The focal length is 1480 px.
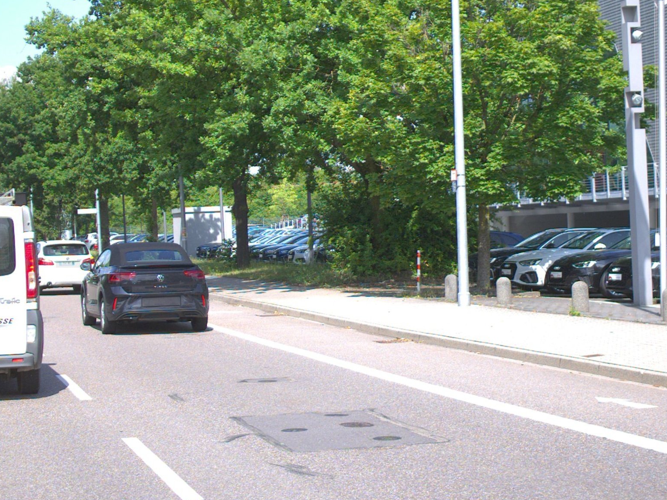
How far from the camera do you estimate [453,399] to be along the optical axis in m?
14.0

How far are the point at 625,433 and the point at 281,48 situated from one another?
22845mm

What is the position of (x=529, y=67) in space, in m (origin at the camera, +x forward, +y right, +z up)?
(26.84, 3.55, 3.29)

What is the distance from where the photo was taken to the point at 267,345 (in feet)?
70.9

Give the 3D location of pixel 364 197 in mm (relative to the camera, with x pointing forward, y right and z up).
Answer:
(38687, 824, 1373)

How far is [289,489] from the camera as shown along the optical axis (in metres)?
9.00

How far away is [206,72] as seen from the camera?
33883 mm

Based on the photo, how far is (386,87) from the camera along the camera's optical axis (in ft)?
91.7

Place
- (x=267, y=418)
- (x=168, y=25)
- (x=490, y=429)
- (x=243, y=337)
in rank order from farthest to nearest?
1. (x=168, y=25)
2. (x=243, y=337)
3. (x=267, y=418)
4. (x=490, y=429)

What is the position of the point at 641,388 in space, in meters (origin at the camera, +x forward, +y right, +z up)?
(14.40, 3.00, -1.34)

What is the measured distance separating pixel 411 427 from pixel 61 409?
3817mm

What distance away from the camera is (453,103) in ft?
91.2

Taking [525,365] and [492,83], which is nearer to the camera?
[525,365]

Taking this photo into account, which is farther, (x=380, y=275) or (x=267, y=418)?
(x=380, y=275)

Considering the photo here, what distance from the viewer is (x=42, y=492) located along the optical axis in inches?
359

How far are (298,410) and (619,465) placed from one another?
447cm

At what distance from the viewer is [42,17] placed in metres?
48.8

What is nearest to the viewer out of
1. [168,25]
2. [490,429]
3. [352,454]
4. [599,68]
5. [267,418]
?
[352,454]

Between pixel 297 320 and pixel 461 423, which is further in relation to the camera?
pixel 297 320

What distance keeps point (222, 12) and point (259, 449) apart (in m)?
23.8

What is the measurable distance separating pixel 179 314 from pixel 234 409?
1014 centimetres

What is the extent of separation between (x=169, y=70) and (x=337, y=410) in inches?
1055

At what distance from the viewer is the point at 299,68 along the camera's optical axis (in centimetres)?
3440
